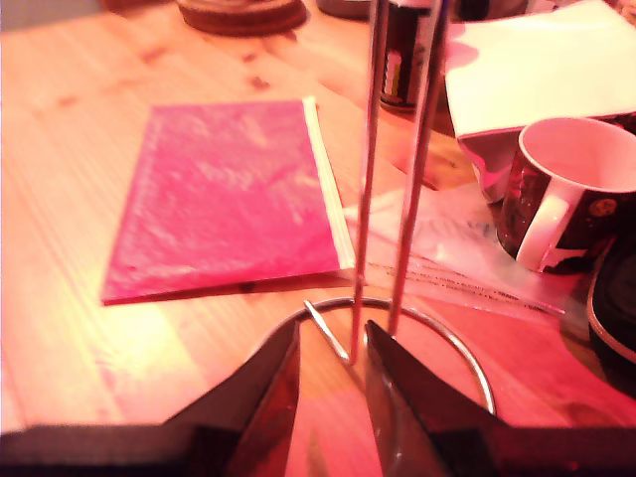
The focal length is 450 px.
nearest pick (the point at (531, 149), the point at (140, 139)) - the point at (531, 149)
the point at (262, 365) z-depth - 0.101 m
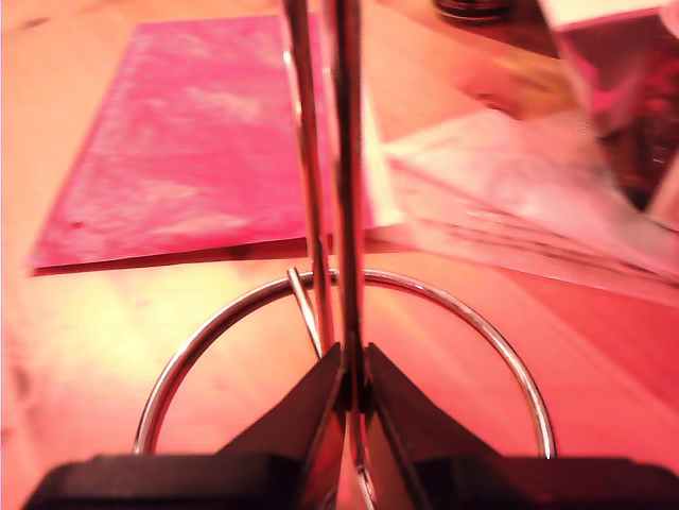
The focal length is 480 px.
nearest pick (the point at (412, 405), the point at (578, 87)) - the point at (412, 405)
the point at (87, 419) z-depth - 0.165 m
